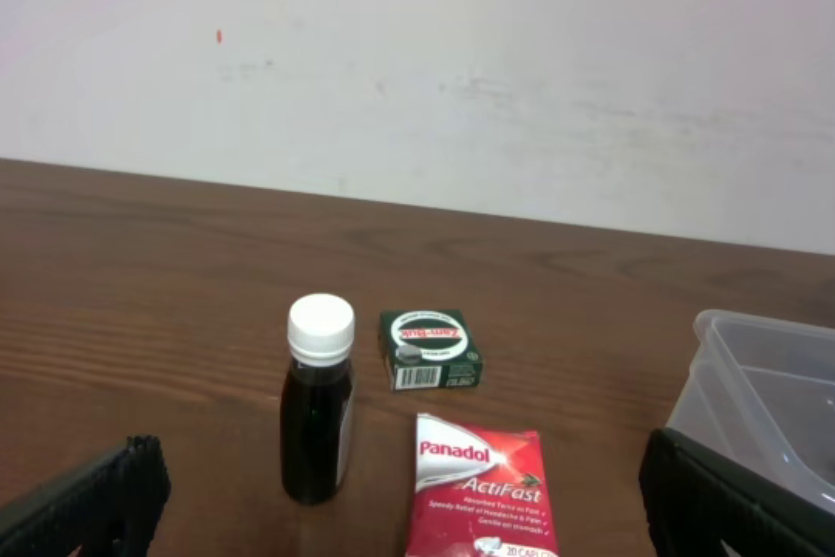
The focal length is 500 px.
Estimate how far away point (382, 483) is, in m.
0.28
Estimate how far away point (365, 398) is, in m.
0.34
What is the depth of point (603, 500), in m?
0.29
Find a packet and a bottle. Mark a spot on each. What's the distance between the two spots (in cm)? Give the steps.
Packet: at (483, 517), depth ≈ 23.3 cm
Bottle: at (317, 393), depth ≈ 22.9 cm
Difference across the image ≈ 9.7 cm
Depth difference = 23.3 - 22.9 = 0.4 cm
Total distance = √(difference across the image² + depth difference²) = √(9.7² + 0.4²) = 9.7 cm
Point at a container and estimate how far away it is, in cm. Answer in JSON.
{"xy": [781, 396], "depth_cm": 31.3}
